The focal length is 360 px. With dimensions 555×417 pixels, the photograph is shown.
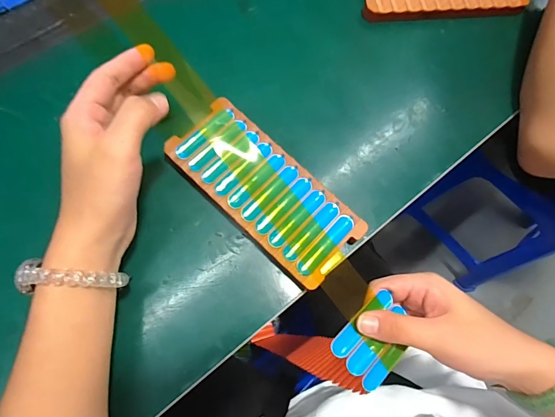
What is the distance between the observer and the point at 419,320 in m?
0.254

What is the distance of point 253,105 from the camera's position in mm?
341

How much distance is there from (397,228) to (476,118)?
0.826m

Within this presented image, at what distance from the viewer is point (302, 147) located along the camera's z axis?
0.337 meters

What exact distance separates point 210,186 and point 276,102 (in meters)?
0.107

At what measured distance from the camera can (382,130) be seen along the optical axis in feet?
1.148

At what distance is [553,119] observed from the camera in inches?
12.61

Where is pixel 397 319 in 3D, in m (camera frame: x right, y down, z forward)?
(0.085, 0.078, 0.257)

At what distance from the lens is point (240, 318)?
292mm

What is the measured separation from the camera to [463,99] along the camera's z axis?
364 millimetres

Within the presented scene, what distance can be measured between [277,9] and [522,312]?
112.0 cm

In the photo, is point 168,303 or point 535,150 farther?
point 535,150

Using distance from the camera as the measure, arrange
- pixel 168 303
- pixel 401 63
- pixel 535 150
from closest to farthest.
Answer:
pixel 168 303
pixel 535 150
pixel 401 63

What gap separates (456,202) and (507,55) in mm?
824

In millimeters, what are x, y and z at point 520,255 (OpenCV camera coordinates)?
(588, 114, 878)

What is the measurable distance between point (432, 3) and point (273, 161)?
0.248m

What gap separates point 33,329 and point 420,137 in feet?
1.117

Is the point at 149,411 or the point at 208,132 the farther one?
the point at 208,132

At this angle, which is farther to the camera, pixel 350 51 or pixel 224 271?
pixel 350 51

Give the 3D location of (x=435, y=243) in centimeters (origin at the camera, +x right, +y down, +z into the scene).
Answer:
(48.6, 10.9, 111.9)

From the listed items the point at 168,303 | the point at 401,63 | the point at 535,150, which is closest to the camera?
the point at 168,303

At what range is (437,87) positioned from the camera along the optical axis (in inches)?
14.39

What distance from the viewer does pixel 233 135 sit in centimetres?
32.0
